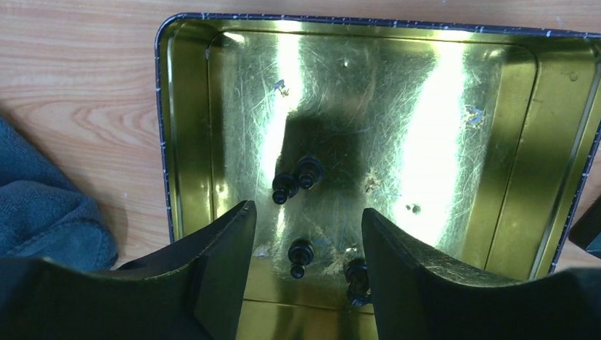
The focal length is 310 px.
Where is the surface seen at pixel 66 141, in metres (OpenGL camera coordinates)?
(-0.147, 0.018, -0.199)

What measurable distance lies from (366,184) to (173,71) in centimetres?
11.3

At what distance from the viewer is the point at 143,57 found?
0.177m

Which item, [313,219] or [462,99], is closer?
[462,99]

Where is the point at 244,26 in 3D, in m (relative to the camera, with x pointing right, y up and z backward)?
(-0.026, 0.068, -0.150)

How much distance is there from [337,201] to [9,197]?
0.180 meters

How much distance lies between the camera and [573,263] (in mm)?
182

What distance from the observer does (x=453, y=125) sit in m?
0.162

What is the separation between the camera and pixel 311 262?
197 millimetres

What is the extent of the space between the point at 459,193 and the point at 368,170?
53mm

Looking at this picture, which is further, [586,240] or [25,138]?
[25,138]

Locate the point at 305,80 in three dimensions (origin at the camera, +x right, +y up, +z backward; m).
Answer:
(0.003, 0.047, -0.165)

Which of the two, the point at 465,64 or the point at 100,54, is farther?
the point at 100,54

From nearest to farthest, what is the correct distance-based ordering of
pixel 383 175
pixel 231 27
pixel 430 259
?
pixel 430 259 < pixel 231 27 < pixel 383 175

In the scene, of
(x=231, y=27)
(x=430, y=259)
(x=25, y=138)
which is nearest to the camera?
(x=430, y=259)

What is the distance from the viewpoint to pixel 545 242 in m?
0.131

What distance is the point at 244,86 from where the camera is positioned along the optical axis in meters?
0.171

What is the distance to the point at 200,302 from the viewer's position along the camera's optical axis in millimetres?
78

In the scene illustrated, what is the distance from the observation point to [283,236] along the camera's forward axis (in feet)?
0.637

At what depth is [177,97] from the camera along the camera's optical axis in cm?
13.9

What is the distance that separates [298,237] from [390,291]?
0.340 ft

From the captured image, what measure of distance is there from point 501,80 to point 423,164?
0.184ft

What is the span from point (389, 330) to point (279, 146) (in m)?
0.111
